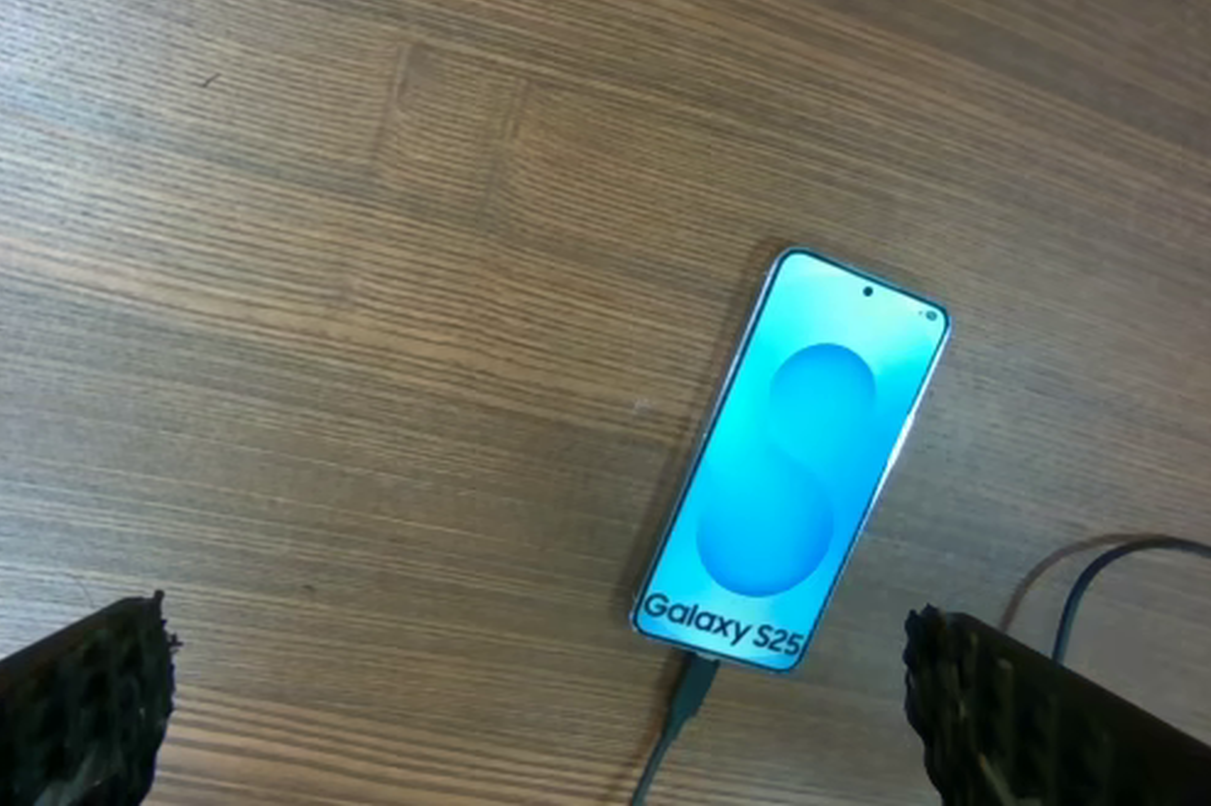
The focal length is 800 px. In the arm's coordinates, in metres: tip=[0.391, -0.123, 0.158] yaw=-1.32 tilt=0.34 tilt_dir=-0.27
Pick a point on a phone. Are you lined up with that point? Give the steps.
Phone: pixel (844, 336)
Where the gripper would land: (462, 383)
Gap right in the image ≈ 0.130 m
Gap up in the image ≈ 0.015 m
Image right, in the arm's axes = (cos(yaw), sin(yaw)) = (cos(-1.32), sin(-1.32)) = (0.248, -0.969)
Image up, in the arm's axes = (-sin(yaw), cos(yaw)) = (0.969, 0.248)
Move = gap right × image right + gap up × image up = 0.130 × (0.248, -0.969) + 0.015 × (0.969, 0.248) = (0.047, -0.122) m
Target = tip + move = (0.391, -0.123) + (0.047, -0.122) = (0.438, -0.245) m
Length of the move = √(0.047² + (-0.122)²) = 0.131 m
Lined up (within 0.02 m)? 0.131 ≥ 0.02, so no
